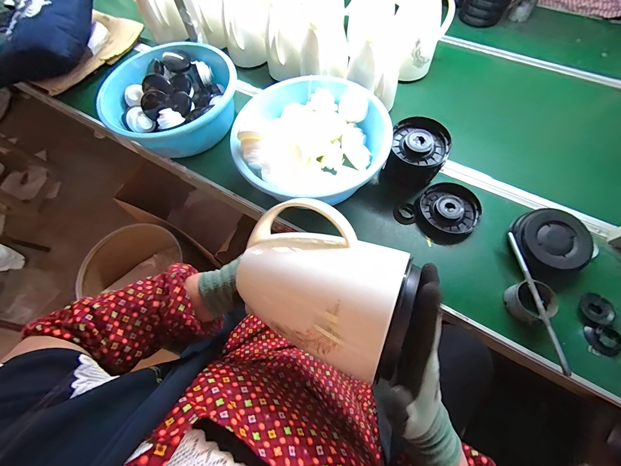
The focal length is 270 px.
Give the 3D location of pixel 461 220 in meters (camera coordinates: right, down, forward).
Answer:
(0.373, -0.030, 0.658)

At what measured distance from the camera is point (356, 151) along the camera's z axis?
0.703 m

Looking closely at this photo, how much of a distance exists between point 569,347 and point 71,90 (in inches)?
57.87

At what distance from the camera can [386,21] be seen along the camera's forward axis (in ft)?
2.690

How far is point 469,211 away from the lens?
66.6 centimetres

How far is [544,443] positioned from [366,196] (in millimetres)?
732

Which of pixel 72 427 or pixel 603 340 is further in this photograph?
pixel 603 340

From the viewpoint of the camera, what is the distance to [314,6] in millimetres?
908

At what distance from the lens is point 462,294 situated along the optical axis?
61.6 centimetres

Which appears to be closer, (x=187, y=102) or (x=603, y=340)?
(x=603, y=340)

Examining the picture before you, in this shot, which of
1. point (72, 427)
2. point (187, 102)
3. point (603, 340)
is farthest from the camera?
point (187, 102)

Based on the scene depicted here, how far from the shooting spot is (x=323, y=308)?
0.262 meters

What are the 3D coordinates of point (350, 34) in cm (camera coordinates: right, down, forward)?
(13.3, -66.5, 89.5)

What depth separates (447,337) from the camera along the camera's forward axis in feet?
1.849

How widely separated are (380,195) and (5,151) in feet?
6.421

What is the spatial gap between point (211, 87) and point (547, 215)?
0.919m

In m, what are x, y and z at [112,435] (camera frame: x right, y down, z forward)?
(-0.149, 0.153, 0.202)

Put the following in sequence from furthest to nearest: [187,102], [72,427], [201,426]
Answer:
[187,102]
[201,426]
[72,427]

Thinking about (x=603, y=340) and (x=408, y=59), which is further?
(x=408, y=59)

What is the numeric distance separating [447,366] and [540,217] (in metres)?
0.381

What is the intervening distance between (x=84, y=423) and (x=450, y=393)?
0.599 metres

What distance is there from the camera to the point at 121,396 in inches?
9.59

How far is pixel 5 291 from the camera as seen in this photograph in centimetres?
128.0
